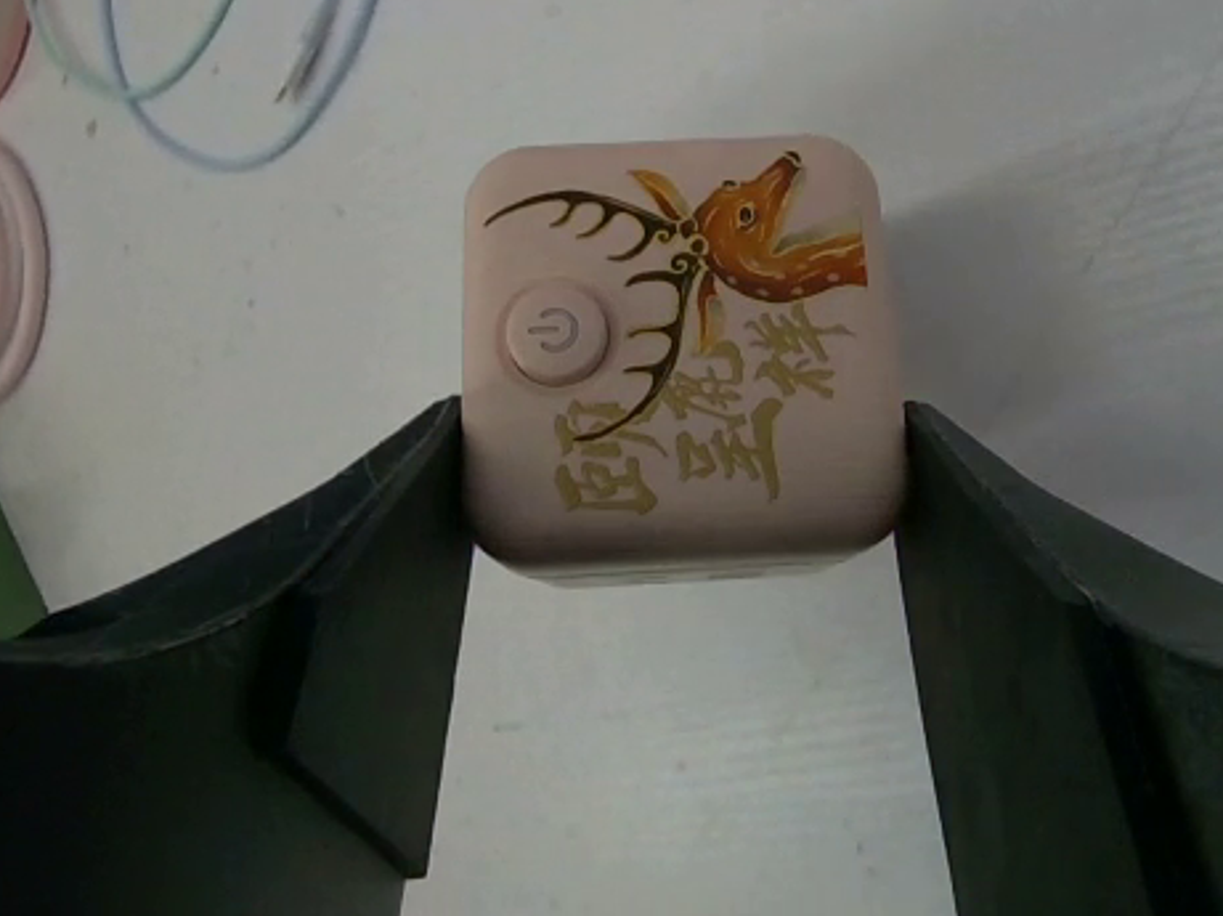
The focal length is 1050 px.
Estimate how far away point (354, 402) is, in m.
0.29
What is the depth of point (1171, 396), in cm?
18.2
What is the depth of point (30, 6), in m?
0.37
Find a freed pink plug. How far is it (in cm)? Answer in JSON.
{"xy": [683, 354], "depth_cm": 12.8}
